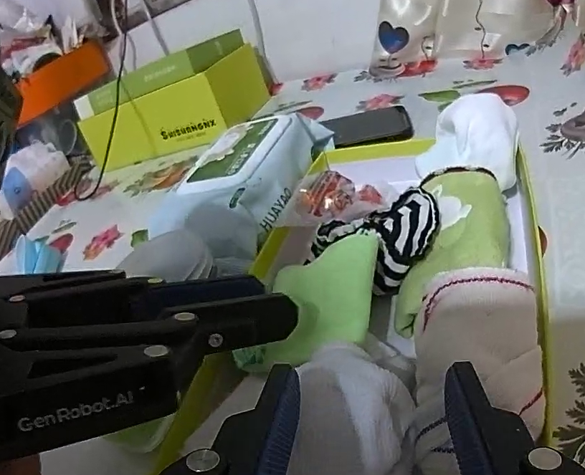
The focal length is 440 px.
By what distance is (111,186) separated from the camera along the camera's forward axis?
0.600 meters

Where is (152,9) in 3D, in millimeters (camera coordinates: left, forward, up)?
(273, 710, 416)

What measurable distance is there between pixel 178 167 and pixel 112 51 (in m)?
0.436

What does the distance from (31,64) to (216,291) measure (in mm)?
754

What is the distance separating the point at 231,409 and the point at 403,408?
84 mm

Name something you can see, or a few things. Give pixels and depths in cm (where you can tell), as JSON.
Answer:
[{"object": "black-and-white striped sock", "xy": [406, 226], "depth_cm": 22.9}, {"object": "light green cloth", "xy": [331, 287], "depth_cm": 20.6}, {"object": "white-grey cloth", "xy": [363, 420], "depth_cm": 13.0}, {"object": "yellow-green tray", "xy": [539, 233]}]

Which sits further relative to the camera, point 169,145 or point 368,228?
point 169,145

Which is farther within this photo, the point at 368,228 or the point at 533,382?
the point at 368,228

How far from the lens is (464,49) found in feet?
1.736

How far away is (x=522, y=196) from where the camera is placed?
0.812 feet

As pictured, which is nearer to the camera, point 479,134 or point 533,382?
point 533,382

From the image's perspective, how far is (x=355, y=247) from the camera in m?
0.222

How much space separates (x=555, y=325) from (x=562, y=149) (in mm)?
181

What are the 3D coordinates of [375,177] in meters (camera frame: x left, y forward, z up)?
(-0.064, 0.337, 0.047)

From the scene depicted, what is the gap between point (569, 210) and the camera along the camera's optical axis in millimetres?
245

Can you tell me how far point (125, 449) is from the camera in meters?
0.218

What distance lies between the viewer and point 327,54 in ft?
2.077

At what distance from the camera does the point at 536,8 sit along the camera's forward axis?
17.28 inches
